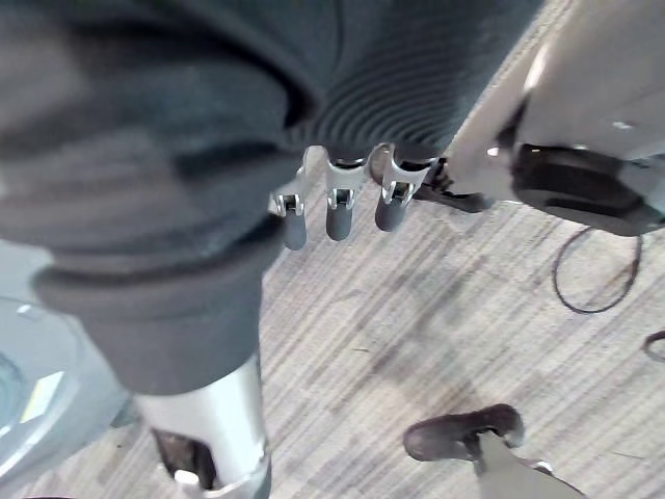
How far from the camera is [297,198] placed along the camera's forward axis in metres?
0.166

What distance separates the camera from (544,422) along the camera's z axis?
0.545m

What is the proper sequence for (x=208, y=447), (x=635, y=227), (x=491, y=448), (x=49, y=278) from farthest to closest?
1. (x=491, y=448)
2. (x=635, y=227)
3. (x=208, y=447)
4. (x=49, y=278)

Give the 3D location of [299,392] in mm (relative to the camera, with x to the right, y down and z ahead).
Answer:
(-48, 260, 623)

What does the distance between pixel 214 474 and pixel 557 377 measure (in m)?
0.640

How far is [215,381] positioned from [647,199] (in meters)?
0.167

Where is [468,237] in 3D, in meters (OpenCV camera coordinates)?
(0.241, -0.041, 0.523)

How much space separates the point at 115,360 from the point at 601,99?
0.504ft

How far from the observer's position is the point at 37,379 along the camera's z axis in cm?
37.1

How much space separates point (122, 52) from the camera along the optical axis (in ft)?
0.118

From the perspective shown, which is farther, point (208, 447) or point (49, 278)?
point (208, 447)

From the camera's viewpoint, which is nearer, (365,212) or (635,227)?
(635,227)

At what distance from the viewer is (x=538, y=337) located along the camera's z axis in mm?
527

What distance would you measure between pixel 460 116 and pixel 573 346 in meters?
0.611

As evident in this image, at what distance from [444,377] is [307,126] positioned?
1.957 feet

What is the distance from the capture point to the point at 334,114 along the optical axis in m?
0.064

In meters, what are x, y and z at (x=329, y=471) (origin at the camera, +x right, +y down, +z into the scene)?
(0.013, 0.425, 0.635)

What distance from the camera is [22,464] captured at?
440 millimetres

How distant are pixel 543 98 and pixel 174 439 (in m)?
0.167

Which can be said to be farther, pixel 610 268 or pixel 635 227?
pixel 610 268

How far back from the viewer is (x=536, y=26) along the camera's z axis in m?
0.449

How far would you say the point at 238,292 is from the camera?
6.2 centimetres

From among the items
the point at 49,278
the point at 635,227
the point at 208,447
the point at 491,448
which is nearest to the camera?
the point at 49,278
